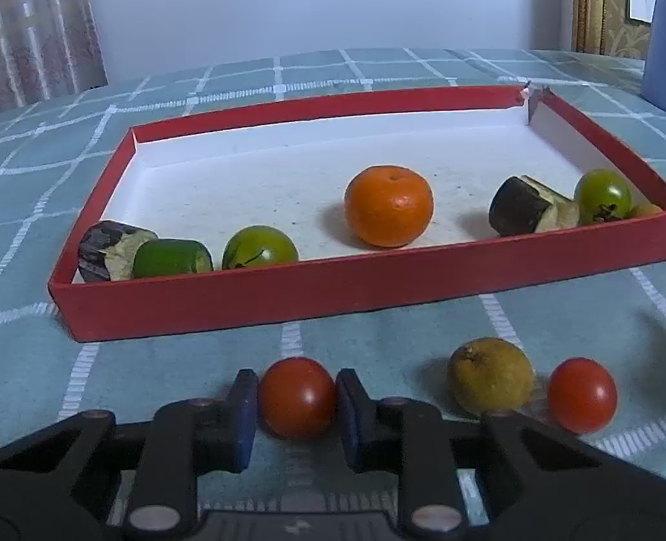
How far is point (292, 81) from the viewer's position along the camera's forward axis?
49.6cm

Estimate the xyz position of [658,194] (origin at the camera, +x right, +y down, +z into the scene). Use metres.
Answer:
(0.189, -0.043, 0.230)

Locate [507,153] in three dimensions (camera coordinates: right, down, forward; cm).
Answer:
(12.6, -8.3, 32.4)

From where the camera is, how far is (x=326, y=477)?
14.5cm

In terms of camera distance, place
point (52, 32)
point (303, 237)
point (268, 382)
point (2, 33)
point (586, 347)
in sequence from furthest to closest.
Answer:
point (52, 32) → point (2, 33) → point (303, 237) → point (586, 347) → point (268, 382)

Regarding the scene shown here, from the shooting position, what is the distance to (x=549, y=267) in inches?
8.12

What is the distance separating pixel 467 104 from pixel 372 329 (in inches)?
9.13

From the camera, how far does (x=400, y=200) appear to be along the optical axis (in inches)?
8.82

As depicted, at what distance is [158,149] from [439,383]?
262 millimetres

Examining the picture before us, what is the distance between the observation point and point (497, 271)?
0.202m

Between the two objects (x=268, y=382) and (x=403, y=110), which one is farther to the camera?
(x=403, y=110)

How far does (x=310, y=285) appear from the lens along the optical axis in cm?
18.9

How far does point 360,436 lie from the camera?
0.104 meters

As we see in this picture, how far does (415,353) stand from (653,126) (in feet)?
1.281

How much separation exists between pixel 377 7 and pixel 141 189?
90.7 centimetres

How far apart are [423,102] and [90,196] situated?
0.801 ft

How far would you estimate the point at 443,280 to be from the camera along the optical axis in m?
0.199

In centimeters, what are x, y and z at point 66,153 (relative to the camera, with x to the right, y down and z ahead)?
(-24.1, -10.8, 38.2)

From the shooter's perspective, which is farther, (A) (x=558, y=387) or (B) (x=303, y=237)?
(B) (x=303, y=237)

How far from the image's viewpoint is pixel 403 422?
98mm

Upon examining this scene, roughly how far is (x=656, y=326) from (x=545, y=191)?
0.086m

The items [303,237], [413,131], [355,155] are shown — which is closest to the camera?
[303,237]
